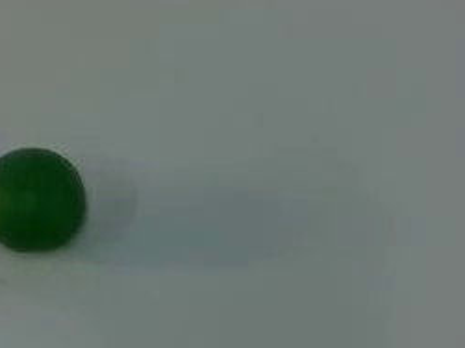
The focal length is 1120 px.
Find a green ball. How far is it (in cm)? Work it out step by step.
Pixel: (30, 191)
Endpoints: (32, 149), (32, 250)
Span in the image = 250 - 149 = 101 px
Actual span ≈ 4.2 cm
Depth = focal length × actual span / span in the image = 1120 × 4.2 / 101 = 46.6 cm
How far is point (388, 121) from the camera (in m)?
0.507
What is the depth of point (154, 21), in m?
0.539
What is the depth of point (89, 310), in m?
0.466
